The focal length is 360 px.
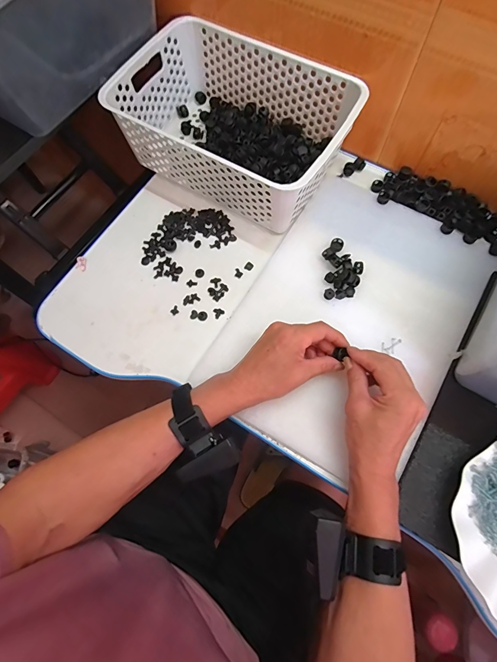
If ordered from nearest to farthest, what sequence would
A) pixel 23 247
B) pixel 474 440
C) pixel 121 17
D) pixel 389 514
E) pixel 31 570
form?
pixel 31 570
pixel 389 514
pixel 474 440
pixel 121 17
pixel 23 247

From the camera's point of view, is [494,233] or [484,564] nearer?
[484,564]

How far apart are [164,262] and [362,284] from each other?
0.275 meters

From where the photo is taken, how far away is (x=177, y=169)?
1.703 feet

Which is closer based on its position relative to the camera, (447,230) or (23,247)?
(447,230)

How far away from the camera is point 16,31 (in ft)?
1.199

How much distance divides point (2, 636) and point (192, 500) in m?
0.327

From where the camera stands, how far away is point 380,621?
1.021 ft

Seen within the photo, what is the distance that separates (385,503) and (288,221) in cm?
36.4

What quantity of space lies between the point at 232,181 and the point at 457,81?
28.2 centimetres

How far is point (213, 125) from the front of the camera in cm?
58.1

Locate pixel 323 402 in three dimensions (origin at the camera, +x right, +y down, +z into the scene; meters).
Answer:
(0.090, 0.086, 0.434)

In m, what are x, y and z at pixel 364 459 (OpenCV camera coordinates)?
(0.116, 0.128, 0.359)

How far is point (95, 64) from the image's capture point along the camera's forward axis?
47.6 cm

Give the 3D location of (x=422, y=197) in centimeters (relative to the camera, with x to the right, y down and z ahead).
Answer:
(25.1, -19.2, 51.9)

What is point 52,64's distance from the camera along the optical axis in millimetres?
425

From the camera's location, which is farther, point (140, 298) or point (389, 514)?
point (140, 298)

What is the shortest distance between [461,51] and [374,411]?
39.9cm

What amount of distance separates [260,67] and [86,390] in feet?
3.328

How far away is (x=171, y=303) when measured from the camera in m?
0.491

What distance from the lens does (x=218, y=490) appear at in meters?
0.581

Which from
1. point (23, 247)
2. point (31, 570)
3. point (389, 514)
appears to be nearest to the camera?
point (31, 570)

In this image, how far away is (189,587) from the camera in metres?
0.419
